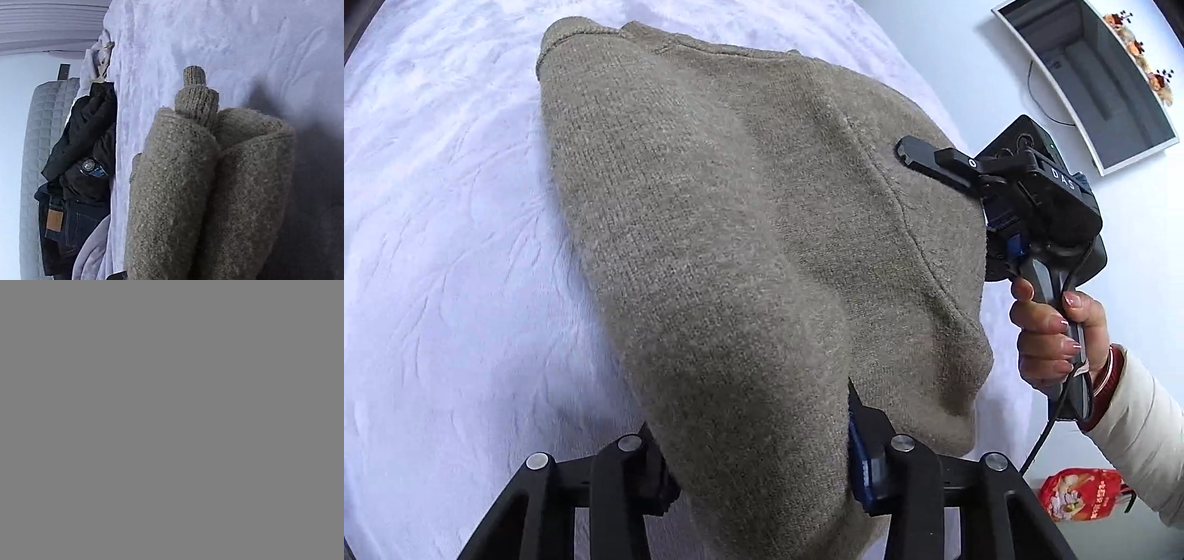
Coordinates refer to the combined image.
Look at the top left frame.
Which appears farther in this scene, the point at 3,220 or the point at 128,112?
the point at 3,220

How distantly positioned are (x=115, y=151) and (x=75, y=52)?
181.1cm

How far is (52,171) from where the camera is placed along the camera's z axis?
91.8 centimetres

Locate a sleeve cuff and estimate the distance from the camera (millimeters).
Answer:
(197, 100), 92 millimeters

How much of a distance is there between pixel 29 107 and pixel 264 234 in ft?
7.278

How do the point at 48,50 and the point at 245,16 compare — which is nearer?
the point at 245,16

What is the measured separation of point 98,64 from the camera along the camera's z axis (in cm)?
142.0

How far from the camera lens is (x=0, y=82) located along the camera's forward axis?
196.2 cm

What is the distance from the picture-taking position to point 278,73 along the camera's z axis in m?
0.164

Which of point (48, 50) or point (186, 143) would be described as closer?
point (186, 143)

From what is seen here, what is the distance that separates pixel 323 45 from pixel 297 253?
11.8 cm

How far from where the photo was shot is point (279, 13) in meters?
0.158

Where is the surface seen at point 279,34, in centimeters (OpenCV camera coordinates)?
(6.9, -7.2, 16.1)

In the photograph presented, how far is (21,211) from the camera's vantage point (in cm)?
145.1

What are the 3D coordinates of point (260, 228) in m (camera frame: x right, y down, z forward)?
(0.027, 0.026, 0.075)

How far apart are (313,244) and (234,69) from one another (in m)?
0.146

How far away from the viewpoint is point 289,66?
0.154m

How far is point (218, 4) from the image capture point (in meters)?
0.226
